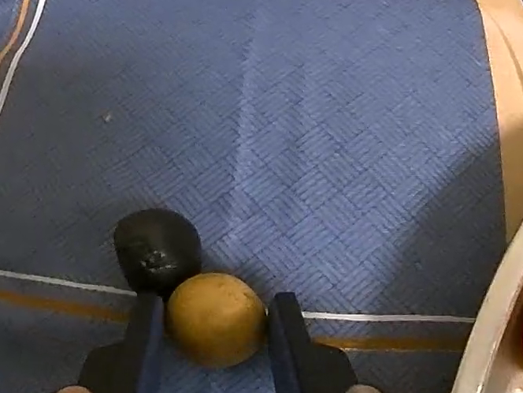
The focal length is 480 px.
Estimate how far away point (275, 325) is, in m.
0.113
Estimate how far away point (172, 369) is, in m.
0.132
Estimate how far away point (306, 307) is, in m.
0.135
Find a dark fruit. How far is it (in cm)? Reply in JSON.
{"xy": [157, 245], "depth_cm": 13.1}
